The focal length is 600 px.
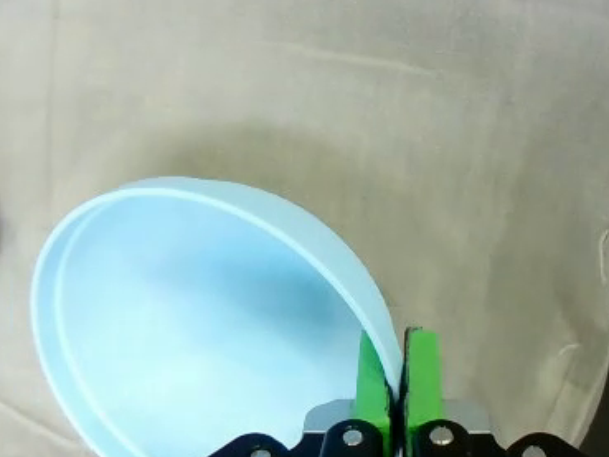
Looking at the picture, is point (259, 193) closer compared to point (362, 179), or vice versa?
point (259, 193)

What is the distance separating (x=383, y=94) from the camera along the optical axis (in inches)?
6.55

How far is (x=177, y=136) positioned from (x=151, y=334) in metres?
0.064

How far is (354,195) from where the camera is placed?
18.0 centimetres

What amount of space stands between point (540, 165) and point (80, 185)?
0.159 meters

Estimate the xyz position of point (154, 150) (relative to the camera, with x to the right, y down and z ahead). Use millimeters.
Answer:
(-51, -26, 198)

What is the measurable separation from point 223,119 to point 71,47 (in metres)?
0.065

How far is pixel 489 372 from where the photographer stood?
0.182m

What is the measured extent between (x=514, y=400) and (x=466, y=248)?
54 millimetres

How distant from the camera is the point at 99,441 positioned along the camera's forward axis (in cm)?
17.6

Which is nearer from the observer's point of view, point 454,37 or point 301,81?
point 454,37

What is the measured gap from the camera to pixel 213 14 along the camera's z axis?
6.86 inches

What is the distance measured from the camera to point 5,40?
8.01 inches

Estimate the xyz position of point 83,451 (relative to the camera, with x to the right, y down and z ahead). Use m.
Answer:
(-0.109, 0.107, 0.264)

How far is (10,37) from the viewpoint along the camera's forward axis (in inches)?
7.96

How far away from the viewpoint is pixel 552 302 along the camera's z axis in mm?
164

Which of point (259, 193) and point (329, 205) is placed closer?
point (259, 193)

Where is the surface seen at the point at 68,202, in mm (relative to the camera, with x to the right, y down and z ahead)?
(-90, -10, 218)

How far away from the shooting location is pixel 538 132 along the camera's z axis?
15.1cm

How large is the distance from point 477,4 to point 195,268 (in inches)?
4.19

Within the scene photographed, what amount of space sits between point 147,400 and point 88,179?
0.082 m
